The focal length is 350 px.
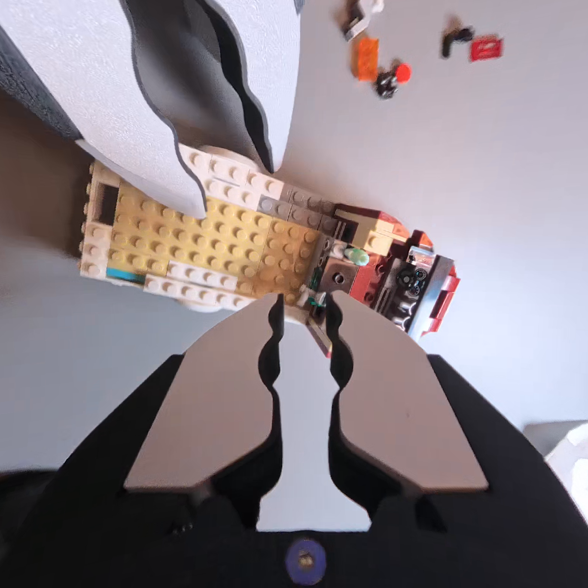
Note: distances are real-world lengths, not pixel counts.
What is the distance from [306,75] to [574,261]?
0.22m

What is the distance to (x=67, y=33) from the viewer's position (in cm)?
8.9

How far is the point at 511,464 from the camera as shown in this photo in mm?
63

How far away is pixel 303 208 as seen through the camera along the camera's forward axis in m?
0.18

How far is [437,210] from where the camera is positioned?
0.21 m

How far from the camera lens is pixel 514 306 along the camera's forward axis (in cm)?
24.4

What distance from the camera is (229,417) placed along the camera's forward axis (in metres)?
0.07

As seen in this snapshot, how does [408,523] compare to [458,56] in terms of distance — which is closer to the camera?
[408,523]

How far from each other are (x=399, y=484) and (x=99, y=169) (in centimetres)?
15.3

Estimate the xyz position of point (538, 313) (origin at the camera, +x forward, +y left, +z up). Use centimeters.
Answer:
(25.1, -18.5, -1.6)

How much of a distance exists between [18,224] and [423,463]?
0.19 meters

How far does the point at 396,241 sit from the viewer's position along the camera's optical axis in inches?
6.26

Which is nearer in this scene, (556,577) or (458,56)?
(556,577)

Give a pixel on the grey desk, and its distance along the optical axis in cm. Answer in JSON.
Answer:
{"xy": [519, 263], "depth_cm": 23.3}

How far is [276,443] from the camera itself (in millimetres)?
70

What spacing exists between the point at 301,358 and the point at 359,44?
0.542 ft

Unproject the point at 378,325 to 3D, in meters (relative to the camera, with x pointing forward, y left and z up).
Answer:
(0.105, -0.027, -0.010)
